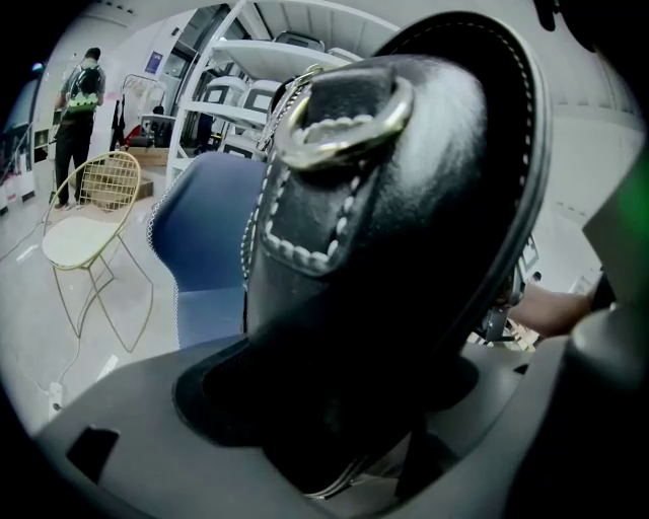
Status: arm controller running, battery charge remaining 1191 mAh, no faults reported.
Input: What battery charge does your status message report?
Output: The status message reports 1191 mAh remaining.
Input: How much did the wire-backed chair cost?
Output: I can't tell its price from the photo.
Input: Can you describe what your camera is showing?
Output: A black leather item with white stitching and a metal ring fills the foreground, with chairs, white shelves and a person standing in the room behind it.
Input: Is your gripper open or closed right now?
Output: I can't tell; the view is blocked.
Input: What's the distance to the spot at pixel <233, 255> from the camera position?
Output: 41.5 cm
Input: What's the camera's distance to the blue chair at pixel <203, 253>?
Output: 35.1 cm
